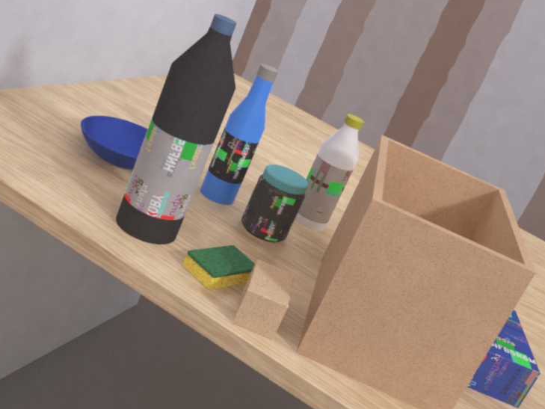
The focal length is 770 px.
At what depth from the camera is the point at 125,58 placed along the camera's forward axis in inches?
62.83

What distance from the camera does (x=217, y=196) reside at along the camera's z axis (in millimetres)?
1241

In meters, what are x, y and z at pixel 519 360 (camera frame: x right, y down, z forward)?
(0.328, 0.208, 1.020)

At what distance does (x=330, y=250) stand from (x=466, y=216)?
21.5 centimetres

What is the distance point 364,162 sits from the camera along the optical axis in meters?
1.779

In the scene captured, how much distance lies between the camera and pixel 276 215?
116.7cm

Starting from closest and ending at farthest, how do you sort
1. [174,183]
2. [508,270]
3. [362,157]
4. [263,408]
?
[508,270] < [174,183] < [362,157] < [263,408]

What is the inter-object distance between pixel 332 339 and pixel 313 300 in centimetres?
10.5

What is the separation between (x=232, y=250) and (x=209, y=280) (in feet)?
0.279

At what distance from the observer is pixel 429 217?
115.8 centimetres

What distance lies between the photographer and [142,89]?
1613mm

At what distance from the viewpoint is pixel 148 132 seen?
1.006 metres

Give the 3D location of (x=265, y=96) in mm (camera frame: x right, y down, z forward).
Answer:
(-10, -168, 1195)

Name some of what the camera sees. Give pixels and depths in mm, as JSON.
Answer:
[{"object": "bottle", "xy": [330, 175], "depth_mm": 1264}, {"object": "jar", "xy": [274, 203], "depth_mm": 1159}, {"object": "sponge", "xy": [219, 266], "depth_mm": 1005}, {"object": "box", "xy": [264, 300], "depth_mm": 926}]

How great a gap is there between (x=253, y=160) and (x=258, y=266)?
534 millimetres

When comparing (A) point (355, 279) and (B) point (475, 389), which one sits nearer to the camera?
(A) point (355, 279)

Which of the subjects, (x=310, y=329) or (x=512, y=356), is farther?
(x=512, y=356)

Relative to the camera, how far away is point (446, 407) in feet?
3.054
